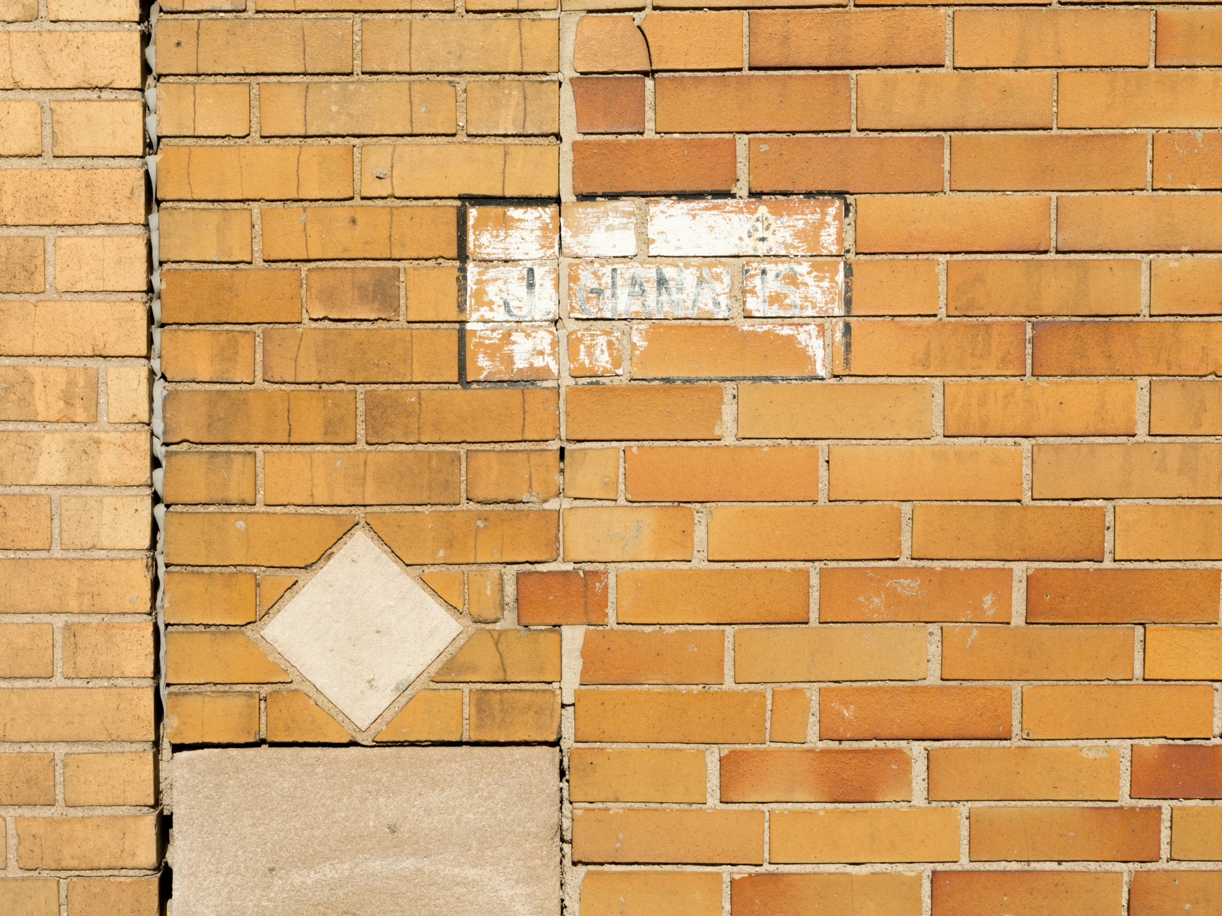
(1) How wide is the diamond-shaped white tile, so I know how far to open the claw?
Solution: about 0.207 metres
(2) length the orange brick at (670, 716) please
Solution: about 0.202 metres
